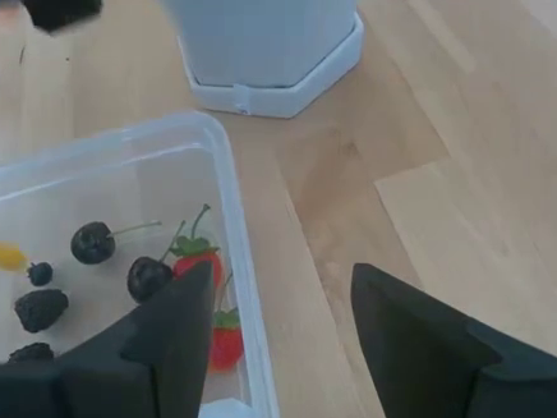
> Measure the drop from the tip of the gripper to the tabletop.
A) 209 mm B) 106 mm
B) 106 mm
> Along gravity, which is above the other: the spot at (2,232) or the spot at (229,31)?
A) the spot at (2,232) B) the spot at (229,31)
B) the spot at (229,31)
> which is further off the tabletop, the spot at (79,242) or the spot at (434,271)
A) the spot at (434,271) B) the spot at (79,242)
B) the spot at (79,242)
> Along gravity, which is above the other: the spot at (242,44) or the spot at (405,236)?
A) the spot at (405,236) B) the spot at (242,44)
B) the spot at (242,44)
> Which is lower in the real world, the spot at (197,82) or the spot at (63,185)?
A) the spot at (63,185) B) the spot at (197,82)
B) the spot at (197,82)
